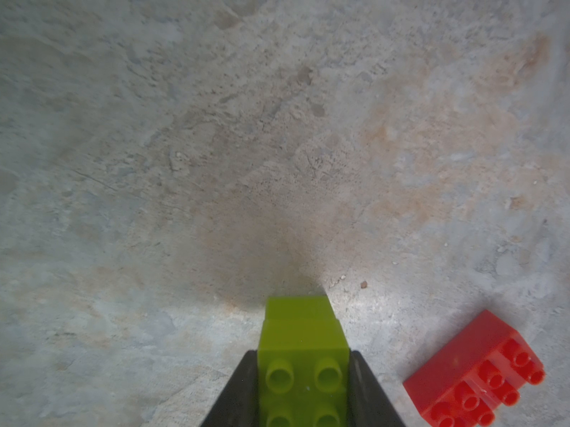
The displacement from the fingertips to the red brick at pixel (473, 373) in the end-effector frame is 3.3 inches right, 1.1 inches down and 0.5 inches forward.
